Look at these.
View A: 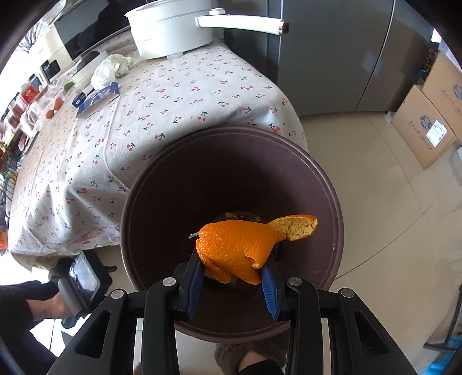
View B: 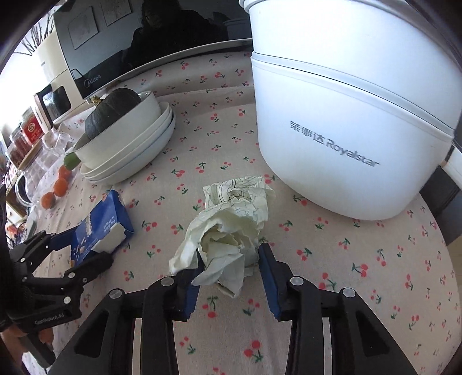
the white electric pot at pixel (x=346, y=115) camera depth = 7.5 centimeters
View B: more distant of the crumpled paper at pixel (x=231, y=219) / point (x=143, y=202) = point (x=143, y=202)
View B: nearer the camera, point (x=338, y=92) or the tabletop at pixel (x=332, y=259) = point (x=338, y=92)
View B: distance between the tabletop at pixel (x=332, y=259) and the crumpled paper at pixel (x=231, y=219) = 9.3 centimeters
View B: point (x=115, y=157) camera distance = 16.7 centimeters
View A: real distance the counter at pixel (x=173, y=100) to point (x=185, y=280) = 24.0 centimeters
